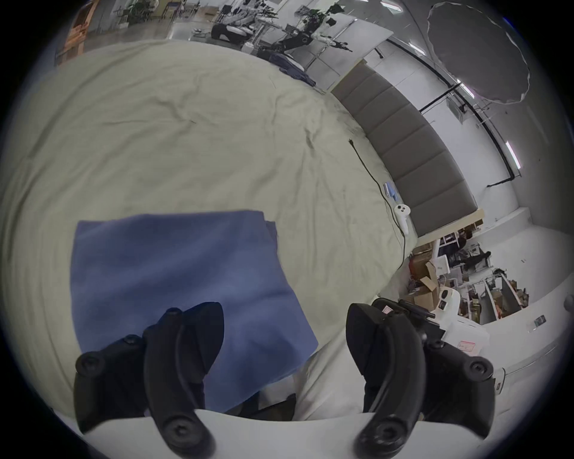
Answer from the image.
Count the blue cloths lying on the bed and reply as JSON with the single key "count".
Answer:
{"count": 1}
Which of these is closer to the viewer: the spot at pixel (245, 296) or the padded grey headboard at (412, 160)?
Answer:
The spot at pixel (245, 296)
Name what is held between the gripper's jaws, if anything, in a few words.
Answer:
Nothing is held between them
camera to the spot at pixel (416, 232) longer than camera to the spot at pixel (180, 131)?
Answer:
Yep
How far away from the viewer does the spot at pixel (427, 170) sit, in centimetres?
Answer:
About 60.0 cm
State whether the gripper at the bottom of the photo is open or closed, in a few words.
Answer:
Open, jaws spread apart
